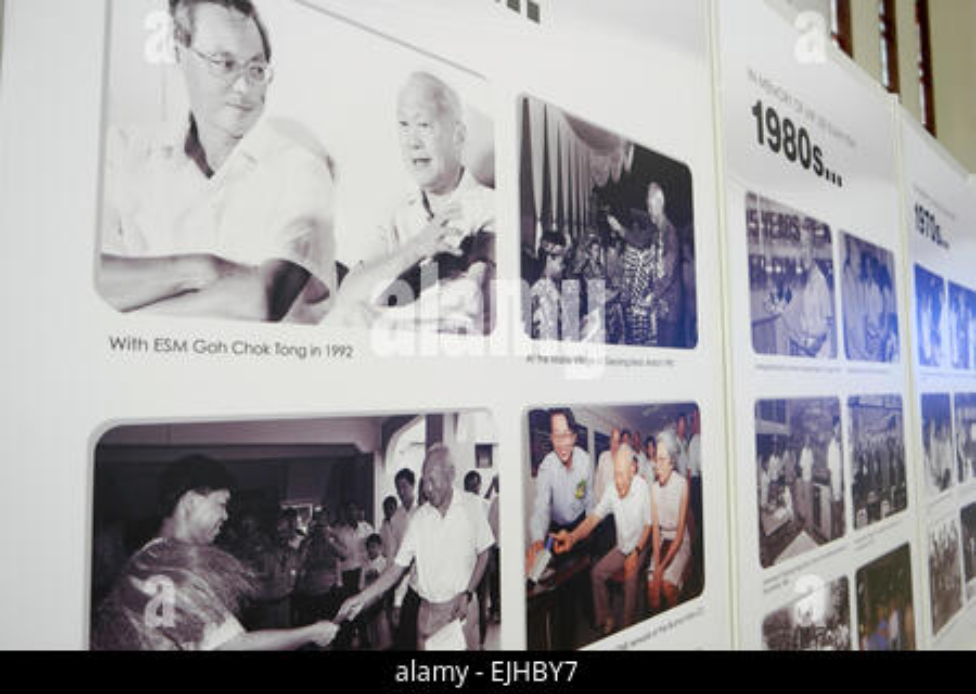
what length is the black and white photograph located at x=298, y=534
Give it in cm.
36.0 cm.
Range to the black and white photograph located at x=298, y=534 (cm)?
103.9 cm.
